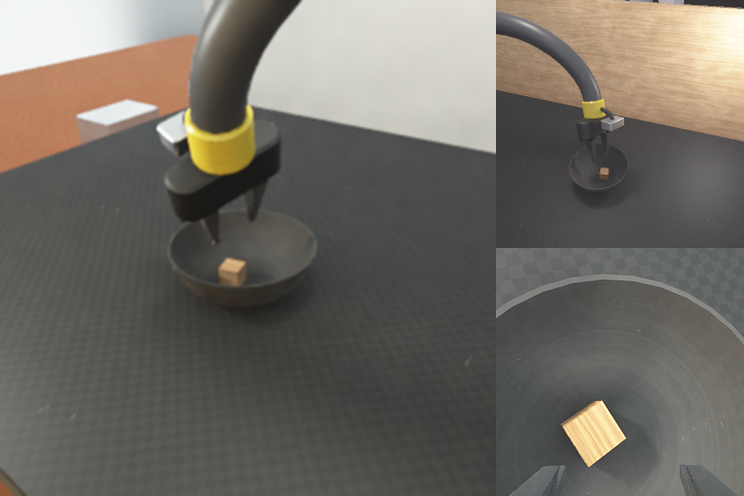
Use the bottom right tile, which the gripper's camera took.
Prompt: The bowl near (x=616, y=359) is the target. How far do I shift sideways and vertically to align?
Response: Just 4 millimeters left and 28 millimeters up.

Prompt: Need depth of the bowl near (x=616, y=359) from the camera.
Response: The camera is 200 millimeters from the bowl near (x=616, y=359).

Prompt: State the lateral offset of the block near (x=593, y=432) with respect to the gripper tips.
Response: Estimate: 17 millimeters left.

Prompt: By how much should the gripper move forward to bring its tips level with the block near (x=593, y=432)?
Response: Looks like 53 millimeters.

